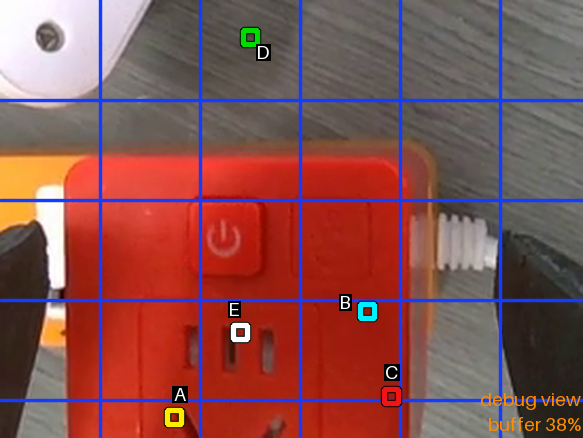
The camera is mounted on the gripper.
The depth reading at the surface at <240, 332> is 0.137 meters.
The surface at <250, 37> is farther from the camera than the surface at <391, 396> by 0.087 meters.
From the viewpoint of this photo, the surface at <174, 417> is 0.141 meters away.
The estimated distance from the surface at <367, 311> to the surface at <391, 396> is 0.014 meters.
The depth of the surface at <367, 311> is 0.133 meters.
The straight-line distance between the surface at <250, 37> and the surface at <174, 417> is 0.114 meters.
